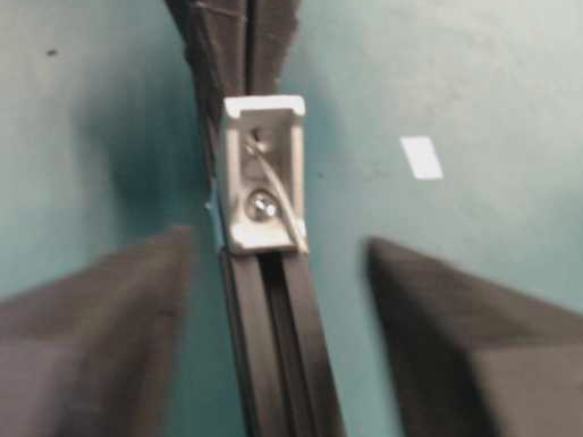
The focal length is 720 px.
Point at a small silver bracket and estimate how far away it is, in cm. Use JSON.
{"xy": [261, 160], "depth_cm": 18.3}
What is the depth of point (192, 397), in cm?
19.3
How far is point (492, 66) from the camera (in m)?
0.281
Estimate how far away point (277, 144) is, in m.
0.180
